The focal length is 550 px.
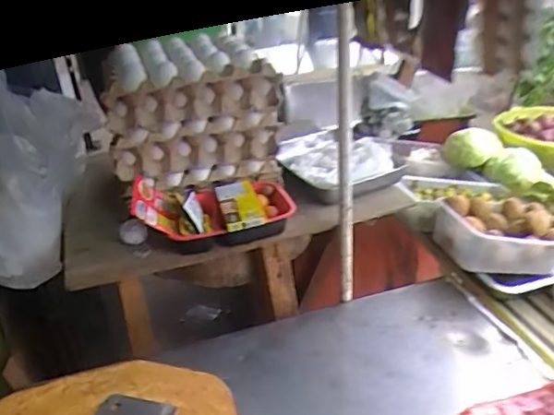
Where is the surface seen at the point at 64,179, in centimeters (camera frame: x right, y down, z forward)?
(-42.2, -5.6, 109.6)

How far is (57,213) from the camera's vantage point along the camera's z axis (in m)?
0.995

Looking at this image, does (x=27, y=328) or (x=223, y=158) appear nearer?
(x=223, y=158)

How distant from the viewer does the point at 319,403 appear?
31.03 inches

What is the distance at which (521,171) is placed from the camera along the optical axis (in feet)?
3.948

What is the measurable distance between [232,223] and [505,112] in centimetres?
101.4

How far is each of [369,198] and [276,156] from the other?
189 mm

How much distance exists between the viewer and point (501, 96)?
4.981 feet

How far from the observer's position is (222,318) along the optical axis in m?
2.092

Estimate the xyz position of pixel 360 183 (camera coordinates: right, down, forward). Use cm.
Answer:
(15.4, -4.5, 102.0)

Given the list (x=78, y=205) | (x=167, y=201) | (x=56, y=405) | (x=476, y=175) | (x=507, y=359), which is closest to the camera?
(x=56, y=405)

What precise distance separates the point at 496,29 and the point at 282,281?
59.5 cm

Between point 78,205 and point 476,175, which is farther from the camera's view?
point 476,175

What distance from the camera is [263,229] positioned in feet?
2.917

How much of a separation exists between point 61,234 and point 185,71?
36.5 centimetres

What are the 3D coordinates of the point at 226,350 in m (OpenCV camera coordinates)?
(-0.082, 0.235, 0.907)

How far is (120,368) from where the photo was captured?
2.409 feet

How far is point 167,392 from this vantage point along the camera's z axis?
700mm

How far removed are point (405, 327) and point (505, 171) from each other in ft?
1.721

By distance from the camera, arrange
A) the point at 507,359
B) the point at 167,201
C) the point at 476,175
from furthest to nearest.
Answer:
the point at 476,175
the point at 167,201
the point at 507,359

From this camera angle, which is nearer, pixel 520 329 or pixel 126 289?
pixel 520 329

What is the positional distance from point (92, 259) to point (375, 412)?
20.11 inches

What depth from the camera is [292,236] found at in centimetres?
93.5
